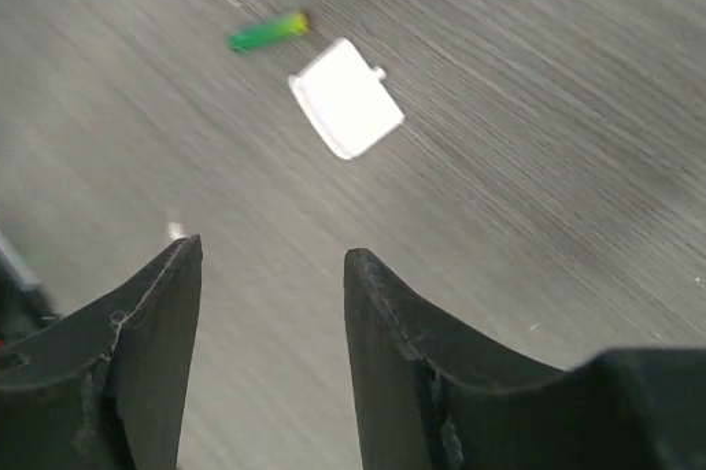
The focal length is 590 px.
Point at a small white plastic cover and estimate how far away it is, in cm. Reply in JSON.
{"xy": [348, 106], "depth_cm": 28.1}
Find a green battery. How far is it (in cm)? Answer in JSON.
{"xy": [288, 25], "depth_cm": 28.7}
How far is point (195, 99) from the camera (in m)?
0.322
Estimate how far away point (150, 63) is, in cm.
33.5
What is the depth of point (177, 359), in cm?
11.5
